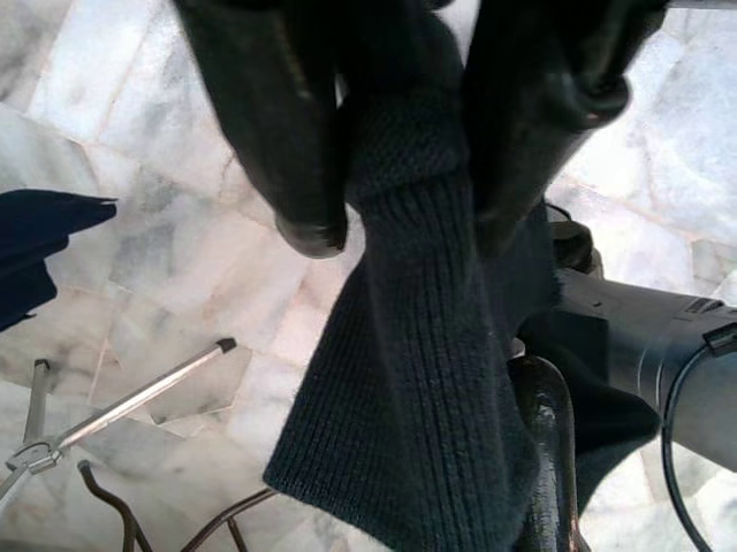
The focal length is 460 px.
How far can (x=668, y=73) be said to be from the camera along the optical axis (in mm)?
711

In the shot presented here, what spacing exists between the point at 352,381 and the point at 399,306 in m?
0.024

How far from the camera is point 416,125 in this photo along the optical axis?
0.065 metres

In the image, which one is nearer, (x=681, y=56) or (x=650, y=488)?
(x=681, y=56)

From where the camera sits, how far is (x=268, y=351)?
95.8 cm

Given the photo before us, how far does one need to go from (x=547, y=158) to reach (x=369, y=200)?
1.09 inches

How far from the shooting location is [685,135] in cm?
74.0

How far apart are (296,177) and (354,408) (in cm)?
4.4

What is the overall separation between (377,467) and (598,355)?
25.2 cm

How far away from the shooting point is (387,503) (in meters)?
0.081

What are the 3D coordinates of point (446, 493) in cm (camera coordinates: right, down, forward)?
(1.2, 3.3, 7.2)

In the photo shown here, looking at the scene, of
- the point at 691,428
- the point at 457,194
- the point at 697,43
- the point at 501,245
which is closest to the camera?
the point at 457,194

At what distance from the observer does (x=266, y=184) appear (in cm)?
7.5

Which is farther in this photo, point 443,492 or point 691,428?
point 691,428

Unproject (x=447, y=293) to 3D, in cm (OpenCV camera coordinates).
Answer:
(1.2, 0.2, 6.9)

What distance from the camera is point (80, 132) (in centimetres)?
82.0

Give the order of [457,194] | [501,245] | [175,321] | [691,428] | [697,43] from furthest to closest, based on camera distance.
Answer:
[175,321], [697,43], [691,428], [501,245], [457,194]

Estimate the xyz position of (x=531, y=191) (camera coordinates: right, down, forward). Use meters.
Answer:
(0.026, -0.015, 0.075)

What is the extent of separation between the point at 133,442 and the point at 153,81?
2.640ft

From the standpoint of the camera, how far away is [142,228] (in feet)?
2.871

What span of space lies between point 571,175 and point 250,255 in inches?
23.21

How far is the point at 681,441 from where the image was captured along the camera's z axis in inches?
10.34

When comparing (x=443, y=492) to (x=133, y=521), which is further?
(x=133, y=521)
